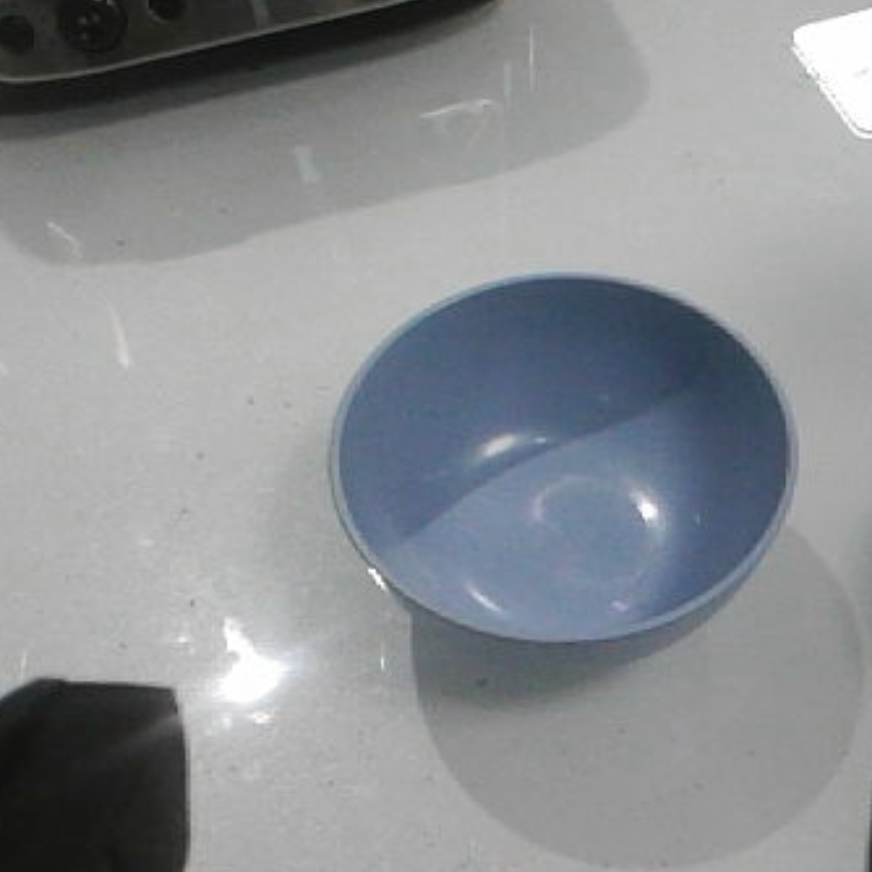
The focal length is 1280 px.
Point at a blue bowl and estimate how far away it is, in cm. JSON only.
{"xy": [565, 452], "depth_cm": 42.6}
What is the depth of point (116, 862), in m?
0.092
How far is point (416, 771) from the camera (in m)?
0.369
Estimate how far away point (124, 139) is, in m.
0.542
